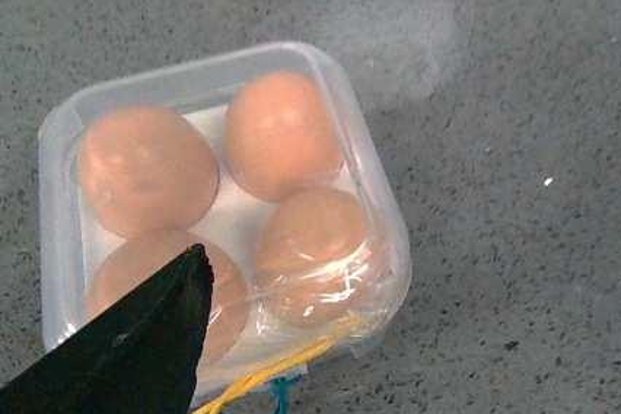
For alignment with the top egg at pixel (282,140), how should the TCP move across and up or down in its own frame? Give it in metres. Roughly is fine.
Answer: 0.04 metres left, 0.02 metres down
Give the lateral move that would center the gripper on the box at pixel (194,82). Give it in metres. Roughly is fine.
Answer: 0.07 metres left
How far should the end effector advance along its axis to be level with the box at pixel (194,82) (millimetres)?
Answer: 98 millimetres
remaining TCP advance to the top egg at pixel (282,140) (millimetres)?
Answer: 81 millimetres
